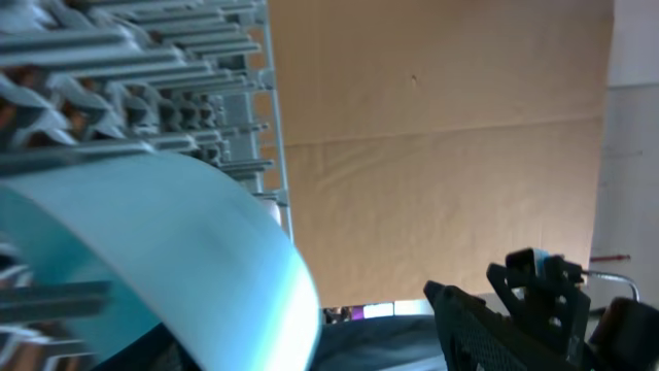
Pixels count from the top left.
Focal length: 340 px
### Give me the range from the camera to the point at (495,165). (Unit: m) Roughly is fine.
0.75m

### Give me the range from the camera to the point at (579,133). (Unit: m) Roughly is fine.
0.73m

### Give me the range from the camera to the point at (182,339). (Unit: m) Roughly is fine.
0.07m

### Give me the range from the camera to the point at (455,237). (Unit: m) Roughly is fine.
0.78m

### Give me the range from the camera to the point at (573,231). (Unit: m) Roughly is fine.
0.78m

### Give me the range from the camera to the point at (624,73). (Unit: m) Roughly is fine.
2.28m

